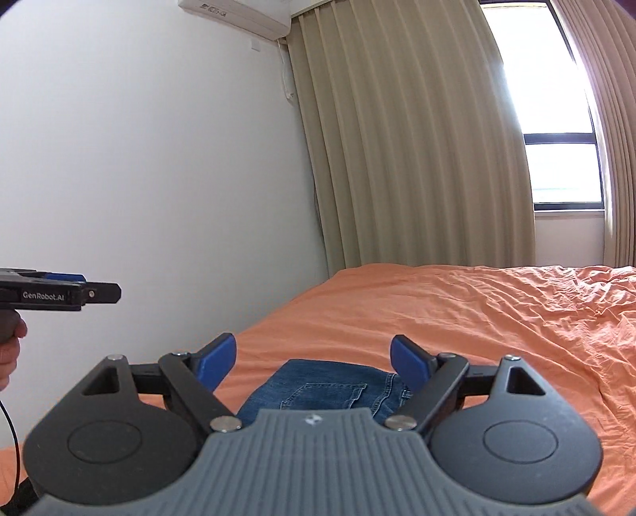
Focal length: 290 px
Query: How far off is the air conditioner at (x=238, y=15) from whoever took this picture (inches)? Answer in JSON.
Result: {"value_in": 49.2}
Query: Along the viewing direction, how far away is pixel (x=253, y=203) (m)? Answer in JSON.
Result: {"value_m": 1.502}
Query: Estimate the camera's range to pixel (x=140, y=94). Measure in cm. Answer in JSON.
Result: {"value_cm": 92.2}
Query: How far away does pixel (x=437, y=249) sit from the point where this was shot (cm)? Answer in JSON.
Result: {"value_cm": 165.4}
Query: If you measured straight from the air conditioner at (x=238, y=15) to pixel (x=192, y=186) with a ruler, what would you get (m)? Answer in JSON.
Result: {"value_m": 1.141}
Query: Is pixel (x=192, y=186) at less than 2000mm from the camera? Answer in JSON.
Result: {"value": true}
